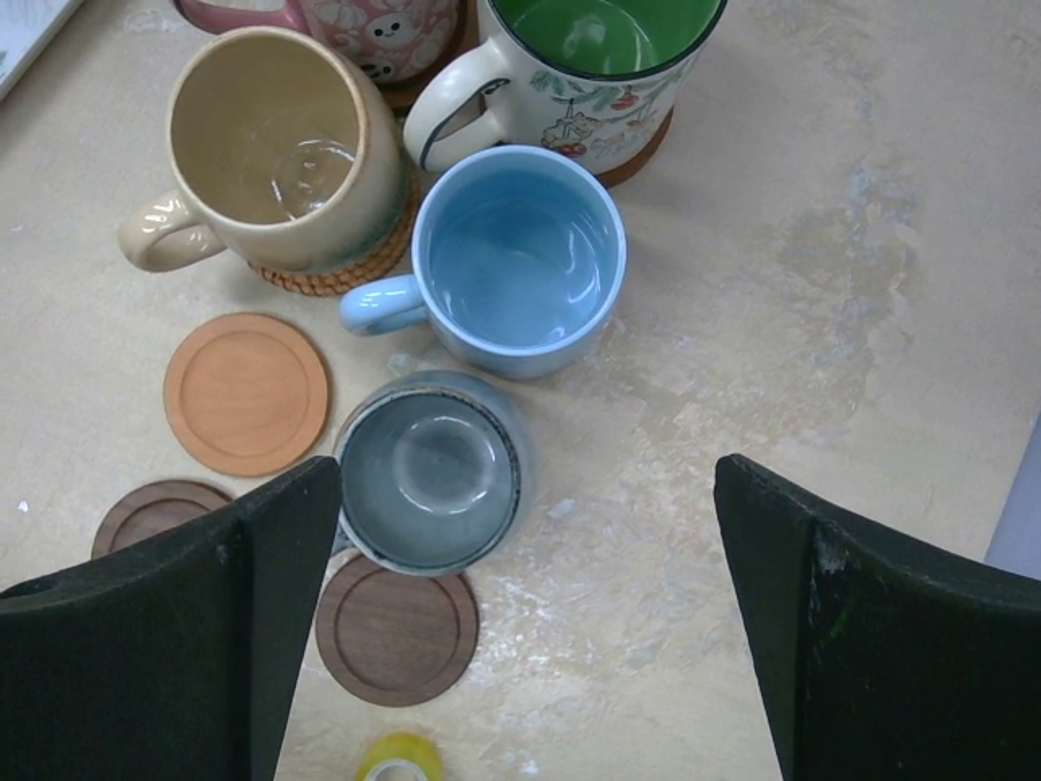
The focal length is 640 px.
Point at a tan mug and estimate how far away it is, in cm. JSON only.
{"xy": [283, 139], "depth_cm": 32.1}
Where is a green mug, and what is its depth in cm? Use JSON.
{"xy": [576, 77], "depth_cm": 24.3}
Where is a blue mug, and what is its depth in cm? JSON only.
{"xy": [518, 239], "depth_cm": 35.0}
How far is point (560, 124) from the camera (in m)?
0.284
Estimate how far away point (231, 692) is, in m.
0.096
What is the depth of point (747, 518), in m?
0.128
